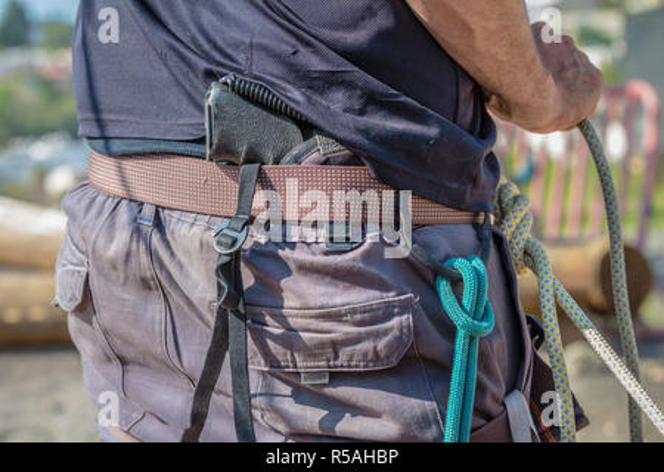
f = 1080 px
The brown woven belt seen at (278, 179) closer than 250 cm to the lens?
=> yes
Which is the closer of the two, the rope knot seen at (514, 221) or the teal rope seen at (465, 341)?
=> teal rope
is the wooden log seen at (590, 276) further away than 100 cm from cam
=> yes
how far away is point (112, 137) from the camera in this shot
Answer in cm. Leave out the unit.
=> 113.0
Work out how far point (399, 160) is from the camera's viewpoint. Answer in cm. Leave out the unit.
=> 102.8
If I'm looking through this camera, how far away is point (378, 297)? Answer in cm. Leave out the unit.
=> 101.4
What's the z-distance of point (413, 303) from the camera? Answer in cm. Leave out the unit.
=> 101.7
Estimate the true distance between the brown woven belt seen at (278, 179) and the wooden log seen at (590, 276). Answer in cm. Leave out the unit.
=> 163.5
